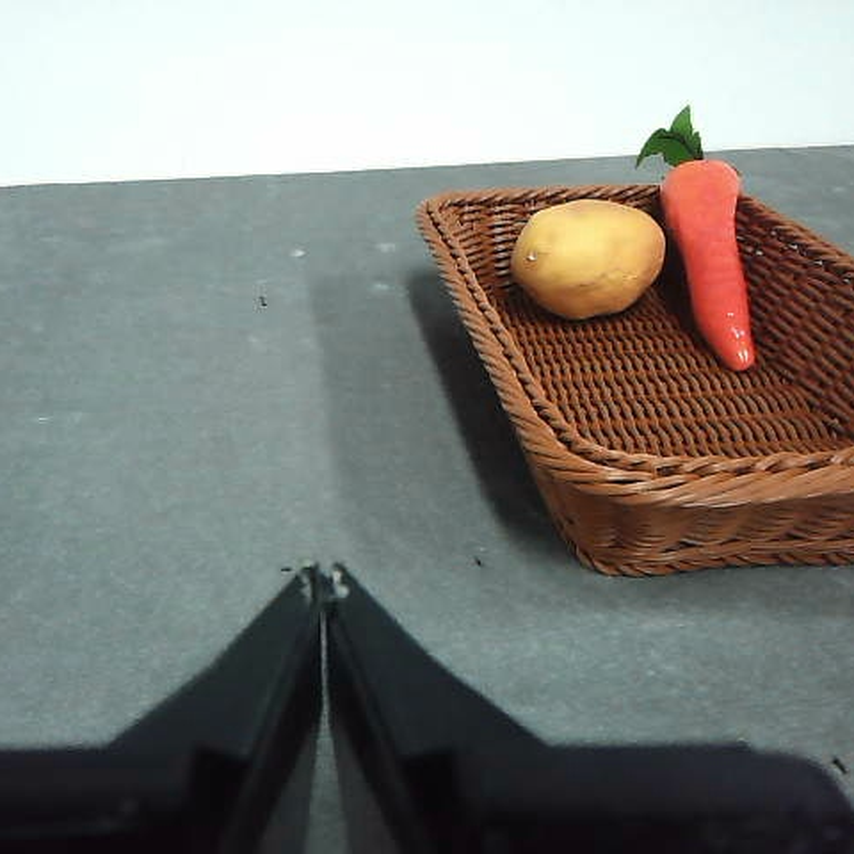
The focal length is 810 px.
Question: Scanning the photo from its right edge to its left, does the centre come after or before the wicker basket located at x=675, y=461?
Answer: after

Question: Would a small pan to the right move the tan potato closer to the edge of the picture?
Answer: no

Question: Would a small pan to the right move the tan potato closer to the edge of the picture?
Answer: no

